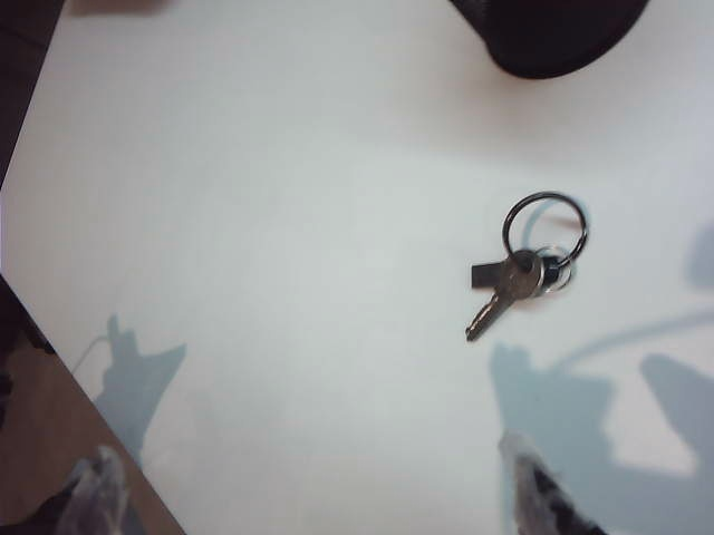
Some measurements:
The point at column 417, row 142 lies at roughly 302 millimeters from the camera.
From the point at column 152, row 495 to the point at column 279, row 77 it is 344 millimeters.
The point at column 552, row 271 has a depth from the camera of 227 millimeters.
